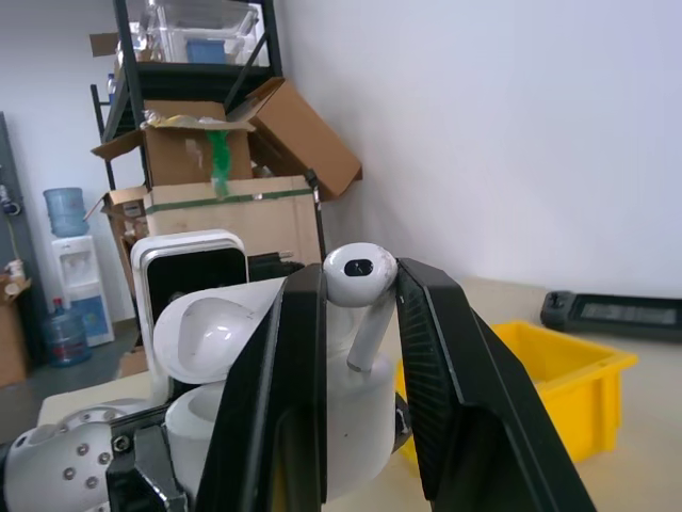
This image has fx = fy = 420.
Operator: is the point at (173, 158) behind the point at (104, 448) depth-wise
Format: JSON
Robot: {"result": true}
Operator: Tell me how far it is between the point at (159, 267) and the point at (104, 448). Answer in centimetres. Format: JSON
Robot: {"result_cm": 12.5}
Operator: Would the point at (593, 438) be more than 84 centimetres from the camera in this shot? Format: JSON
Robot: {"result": false}
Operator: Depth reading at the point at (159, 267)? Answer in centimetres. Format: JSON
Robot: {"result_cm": 17.0}
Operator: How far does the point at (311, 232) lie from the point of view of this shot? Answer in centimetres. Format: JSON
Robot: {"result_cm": 111.9}
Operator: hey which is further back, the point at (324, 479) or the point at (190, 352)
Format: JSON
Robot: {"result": "point at (190, 352)"}
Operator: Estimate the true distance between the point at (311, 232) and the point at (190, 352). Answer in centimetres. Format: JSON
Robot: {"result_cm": 102.1}
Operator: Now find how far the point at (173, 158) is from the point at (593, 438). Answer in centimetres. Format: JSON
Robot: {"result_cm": 95.8}
